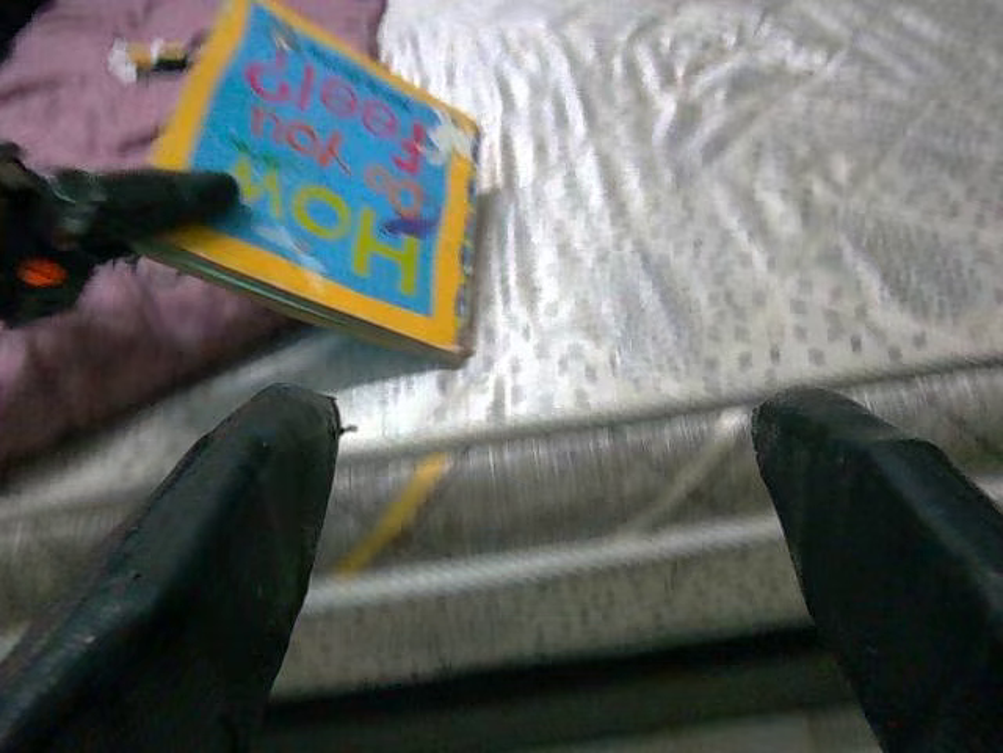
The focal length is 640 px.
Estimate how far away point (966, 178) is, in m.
0.407
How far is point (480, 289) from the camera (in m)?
0.380
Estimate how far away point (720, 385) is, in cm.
31.2
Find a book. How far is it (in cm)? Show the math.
Location: (350, 231)
Edges: (175, 113), (473, 237)
Apparent size = sqrt((473 - 175)^2 + (237 - 113)^2) = 323 px
Physical size ≈ 16.4 cm
Distance from the camera = focal length * physical size / apparent size = 640 * 16.4 / 323 = 32.5 cm
